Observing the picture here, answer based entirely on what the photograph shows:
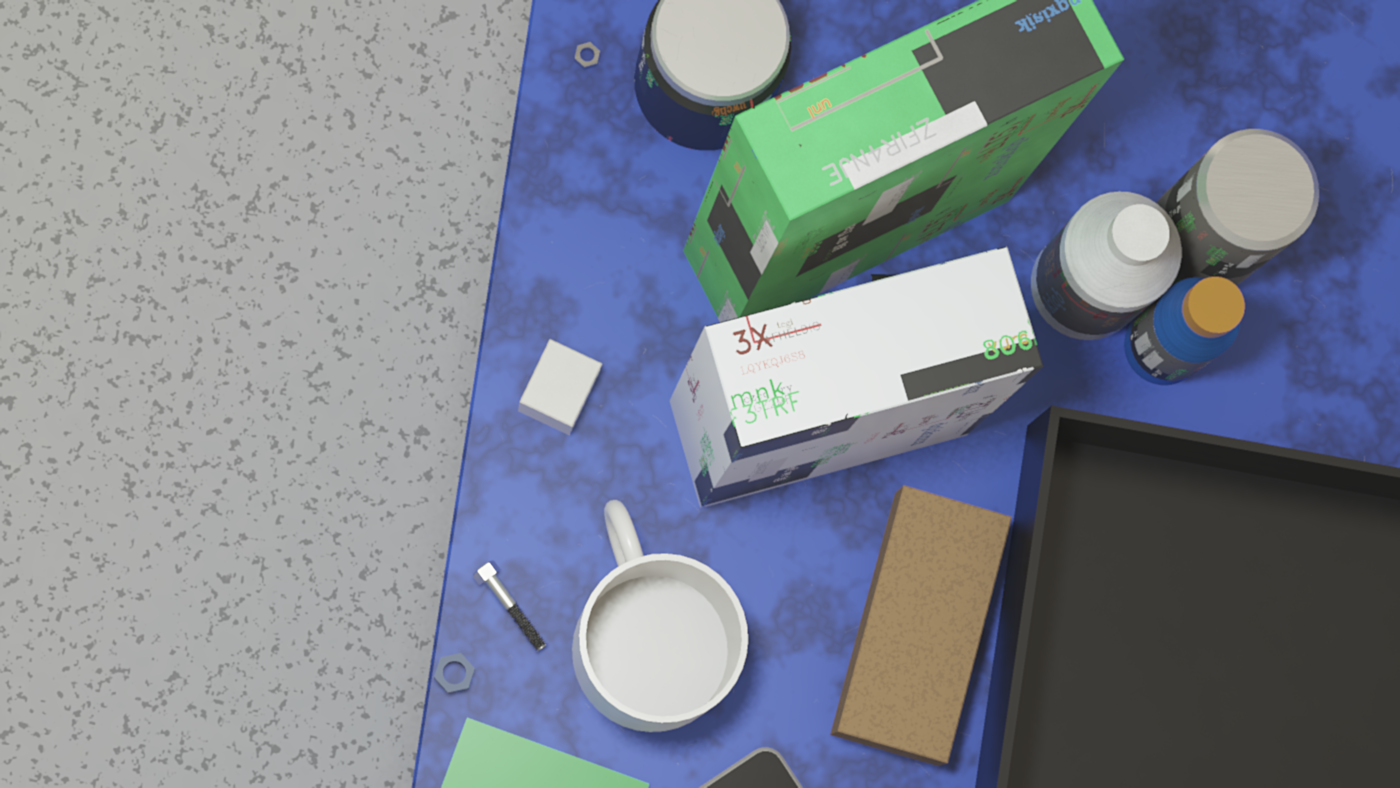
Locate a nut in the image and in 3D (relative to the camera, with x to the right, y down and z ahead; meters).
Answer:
[447,661], at (-0.136, 0.144, 1.603)

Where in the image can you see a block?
[559,387]

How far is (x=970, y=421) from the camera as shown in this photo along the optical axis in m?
1.599

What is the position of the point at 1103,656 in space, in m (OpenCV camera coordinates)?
(0.222, 0.144, 1.644)

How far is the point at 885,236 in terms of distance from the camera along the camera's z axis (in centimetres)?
158.0

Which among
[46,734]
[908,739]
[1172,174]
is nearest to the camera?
[908,739]

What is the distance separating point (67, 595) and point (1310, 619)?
38.64 inches

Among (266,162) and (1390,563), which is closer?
(1390,563)

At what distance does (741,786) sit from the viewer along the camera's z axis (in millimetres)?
1608

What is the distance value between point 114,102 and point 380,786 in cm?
56.0

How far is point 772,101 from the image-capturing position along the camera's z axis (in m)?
1.388

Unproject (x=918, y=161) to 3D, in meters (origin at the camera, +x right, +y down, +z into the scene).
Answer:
(0.102, -0.109, 1.399)

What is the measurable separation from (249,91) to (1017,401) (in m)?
0.850

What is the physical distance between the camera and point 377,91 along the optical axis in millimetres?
2303

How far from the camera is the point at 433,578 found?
2.242 m

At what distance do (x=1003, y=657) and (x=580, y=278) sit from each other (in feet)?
1.025

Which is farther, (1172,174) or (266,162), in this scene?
(266,162)

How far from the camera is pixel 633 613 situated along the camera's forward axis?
63.90 inches

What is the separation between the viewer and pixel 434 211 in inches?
90.19
